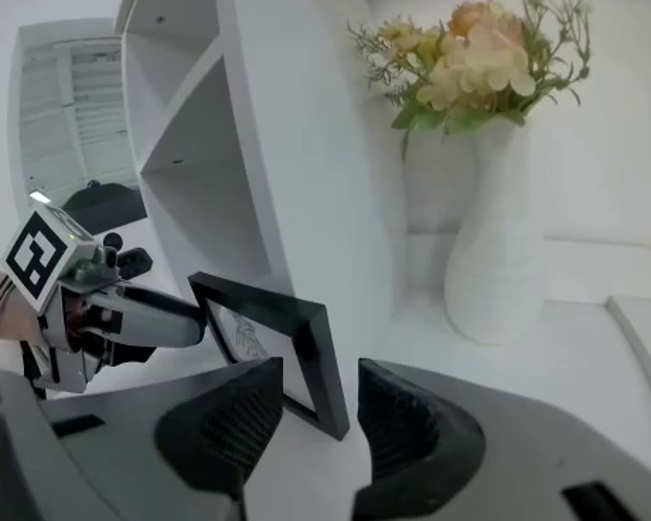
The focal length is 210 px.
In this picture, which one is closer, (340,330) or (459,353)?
(340,330)

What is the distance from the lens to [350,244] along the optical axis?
0.158 m

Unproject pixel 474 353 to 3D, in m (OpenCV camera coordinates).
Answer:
(0.145, 0.091, 0.175)

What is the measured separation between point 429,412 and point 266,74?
0.155 meters

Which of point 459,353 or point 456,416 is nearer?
point 456,416

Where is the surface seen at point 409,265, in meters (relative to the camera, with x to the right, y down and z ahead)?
(0.124, 0.008, 0.302)

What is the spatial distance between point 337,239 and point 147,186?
0.284m

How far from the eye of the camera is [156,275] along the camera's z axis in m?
0.534

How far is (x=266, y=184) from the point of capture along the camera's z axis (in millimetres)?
95

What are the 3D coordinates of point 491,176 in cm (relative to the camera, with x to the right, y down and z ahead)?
(13.6, -6.8, 14.2)

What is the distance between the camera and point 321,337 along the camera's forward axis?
0.105m

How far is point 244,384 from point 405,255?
258 mm

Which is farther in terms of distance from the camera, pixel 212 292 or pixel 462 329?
pixel 462 329

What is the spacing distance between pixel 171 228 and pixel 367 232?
0.279 metres

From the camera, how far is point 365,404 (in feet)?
0.317

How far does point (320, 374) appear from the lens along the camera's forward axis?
11.3 cm

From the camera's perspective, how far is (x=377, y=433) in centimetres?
8.5

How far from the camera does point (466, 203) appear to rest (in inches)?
9.25

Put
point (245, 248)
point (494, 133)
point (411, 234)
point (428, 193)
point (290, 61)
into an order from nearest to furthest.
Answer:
1. point (290, 61)
2. point (494, 133)
3. point (428, 193)
4. point (411, 234)
5. point (245, 248)

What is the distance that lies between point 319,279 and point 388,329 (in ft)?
0.490

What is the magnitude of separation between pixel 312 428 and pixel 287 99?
0.728ft

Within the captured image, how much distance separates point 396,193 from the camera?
23.8cm

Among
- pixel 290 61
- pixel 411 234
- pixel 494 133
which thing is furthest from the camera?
pixel 411 234
